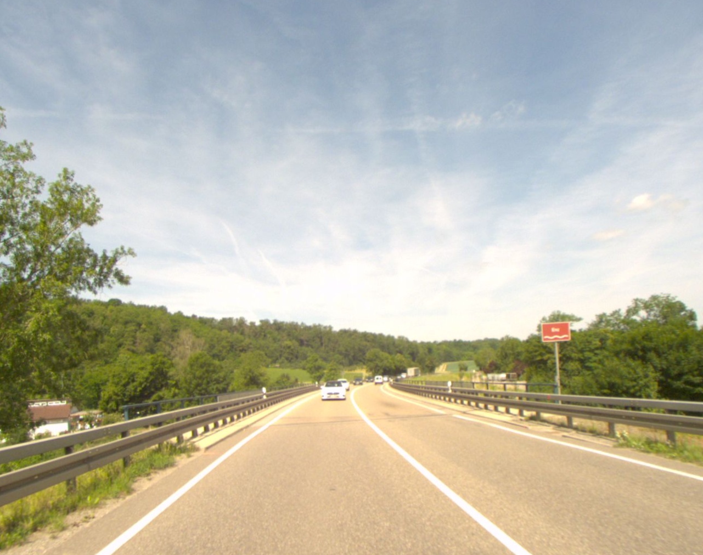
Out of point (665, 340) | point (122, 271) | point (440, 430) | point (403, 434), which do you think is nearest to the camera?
point (403, 434)

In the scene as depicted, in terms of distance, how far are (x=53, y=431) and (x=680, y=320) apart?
82.7 m

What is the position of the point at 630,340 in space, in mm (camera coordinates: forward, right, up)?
(48924, 25713, -6254)

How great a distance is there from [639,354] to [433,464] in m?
42.6

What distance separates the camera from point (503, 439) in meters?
12.8

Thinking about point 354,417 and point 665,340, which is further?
point 665,340

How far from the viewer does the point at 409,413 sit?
22910 millimetres

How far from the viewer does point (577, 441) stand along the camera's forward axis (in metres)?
12.0

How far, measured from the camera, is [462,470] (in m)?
8.40

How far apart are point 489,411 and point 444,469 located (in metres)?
13.2

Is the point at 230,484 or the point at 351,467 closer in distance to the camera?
the point at 230,484

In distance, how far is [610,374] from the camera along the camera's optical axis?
143 feet

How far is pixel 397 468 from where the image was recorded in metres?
8.64

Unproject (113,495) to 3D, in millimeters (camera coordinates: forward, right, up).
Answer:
(6589, -3520, -3158)

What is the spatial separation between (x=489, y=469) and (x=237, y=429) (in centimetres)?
957

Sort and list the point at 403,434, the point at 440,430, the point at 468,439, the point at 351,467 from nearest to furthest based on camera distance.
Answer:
the point at 351,467, the point at 468,439, the point at 403,434, the point at 440,430

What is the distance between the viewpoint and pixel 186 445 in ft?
38.0

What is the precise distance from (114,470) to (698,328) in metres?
49.9

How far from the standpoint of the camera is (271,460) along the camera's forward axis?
32.3ft

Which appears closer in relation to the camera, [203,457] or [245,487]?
[245,487]

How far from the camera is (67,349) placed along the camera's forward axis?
33959 mm

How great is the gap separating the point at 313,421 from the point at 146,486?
487 inches

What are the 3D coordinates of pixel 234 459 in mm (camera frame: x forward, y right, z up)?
(10062, -2562, -3885)
